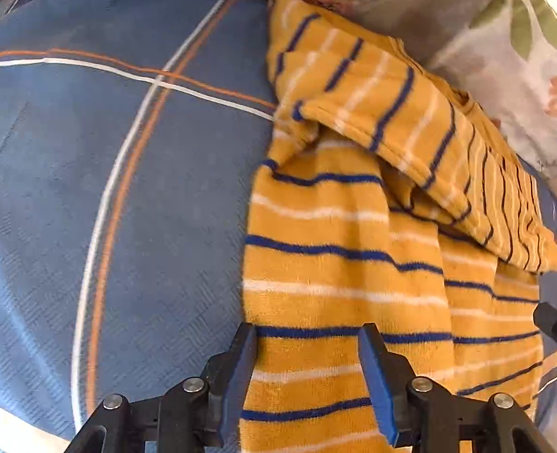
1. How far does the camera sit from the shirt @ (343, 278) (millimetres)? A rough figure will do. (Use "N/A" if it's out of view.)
132 mm
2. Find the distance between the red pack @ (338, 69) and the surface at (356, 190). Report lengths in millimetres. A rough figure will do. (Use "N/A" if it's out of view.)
N/A
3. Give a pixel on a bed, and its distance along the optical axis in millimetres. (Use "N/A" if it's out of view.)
(82, 177), 113 mm
